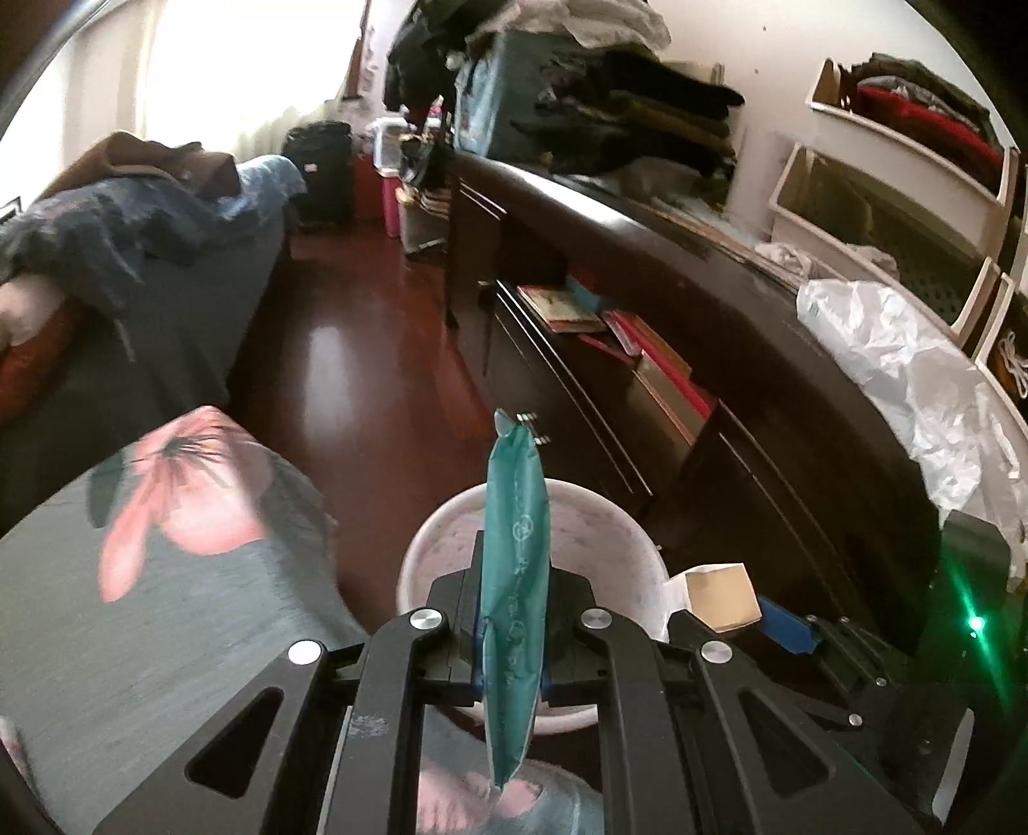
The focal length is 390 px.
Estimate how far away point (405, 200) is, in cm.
158.6
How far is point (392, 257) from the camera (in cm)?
185.9
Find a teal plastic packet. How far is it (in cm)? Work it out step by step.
Location: (515, 549)
Endpoints: (479, 599), (546, 603)
Apparent size = √((546 − 479)² + (603 − 599)²) = 67 px
Physical size ≈ 1.4 cm
Distance = focal length × physical size ÷ apparent size = 390 × 1.4 ÷ 67 = 8.1 cm
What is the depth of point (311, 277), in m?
1.622
